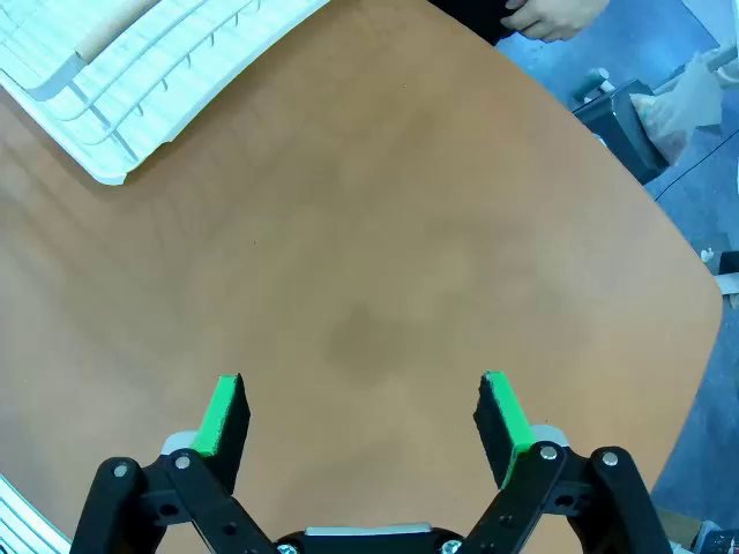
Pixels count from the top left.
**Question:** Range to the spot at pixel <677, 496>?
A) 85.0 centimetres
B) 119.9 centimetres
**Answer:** B) 119.9 centimetres

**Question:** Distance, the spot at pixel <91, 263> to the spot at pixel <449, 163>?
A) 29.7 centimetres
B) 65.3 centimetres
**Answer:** A) 29.7 centimetres

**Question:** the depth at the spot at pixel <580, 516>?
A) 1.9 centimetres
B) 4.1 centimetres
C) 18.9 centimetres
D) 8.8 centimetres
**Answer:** D) 8.8 centimetres

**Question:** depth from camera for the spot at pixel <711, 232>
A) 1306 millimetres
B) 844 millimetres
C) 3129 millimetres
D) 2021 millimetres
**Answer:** A) 1306 millimetres

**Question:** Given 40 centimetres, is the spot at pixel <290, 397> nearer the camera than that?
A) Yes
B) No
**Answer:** A) Yes

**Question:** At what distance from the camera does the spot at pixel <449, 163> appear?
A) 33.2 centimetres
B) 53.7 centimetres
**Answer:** A) 33.2 centimetres

